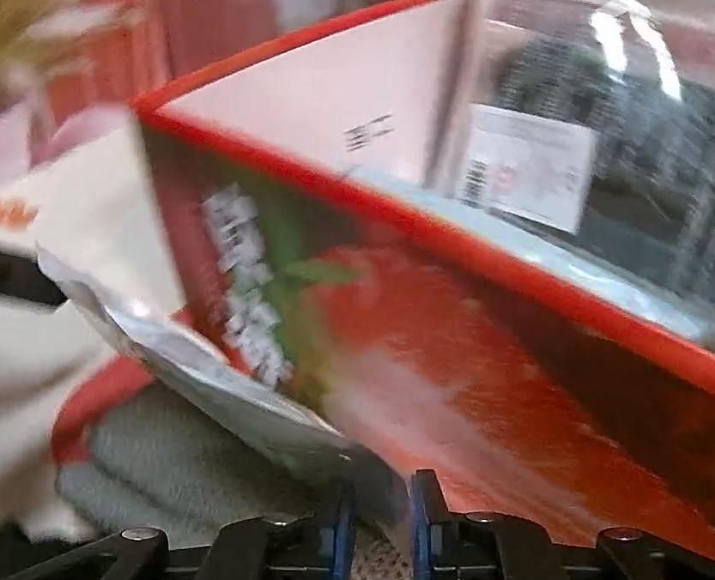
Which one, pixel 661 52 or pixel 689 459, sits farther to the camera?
pixel 661 52

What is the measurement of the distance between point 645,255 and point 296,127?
16.3 cm

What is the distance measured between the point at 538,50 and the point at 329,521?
10.57 inches

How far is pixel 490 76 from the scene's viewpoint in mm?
312

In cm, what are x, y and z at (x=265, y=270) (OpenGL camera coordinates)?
(-2.8, 0.6, -19.9)

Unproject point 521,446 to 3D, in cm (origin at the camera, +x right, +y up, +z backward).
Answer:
(4.0, -3.8, -14.9)

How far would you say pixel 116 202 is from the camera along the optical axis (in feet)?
1.381

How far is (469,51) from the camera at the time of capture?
31.8 cm

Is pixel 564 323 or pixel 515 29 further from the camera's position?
pixel 515 29

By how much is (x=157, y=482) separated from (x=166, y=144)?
0.370ft

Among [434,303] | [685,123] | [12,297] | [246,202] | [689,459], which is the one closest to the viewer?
[689,459]

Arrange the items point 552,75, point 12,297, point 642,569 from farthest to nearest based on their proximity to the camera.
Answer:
point 552,75 > point 12,297 > point 642,569

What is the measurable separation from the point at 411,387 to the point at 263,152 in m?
0.075

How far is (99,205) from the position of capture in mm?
422

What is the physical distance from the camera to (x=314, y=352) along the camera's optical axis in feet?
0.668

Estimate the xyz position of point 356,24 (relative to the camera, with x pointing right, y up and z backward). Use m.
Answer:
(-0.001, 0.123, -0.281)

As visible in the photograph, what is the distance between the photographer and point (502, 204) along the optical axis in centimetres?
31.3

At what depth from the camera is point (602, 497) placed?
0.445 ft

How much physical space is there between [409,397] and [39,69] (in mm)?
431

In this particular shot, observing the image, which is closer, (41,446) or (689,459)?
(689,459)

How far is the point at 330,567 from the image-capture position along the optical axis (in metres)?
0.086

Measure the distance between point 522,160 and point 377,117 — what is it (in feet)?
0.242

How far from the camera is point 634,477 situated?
0.125 m
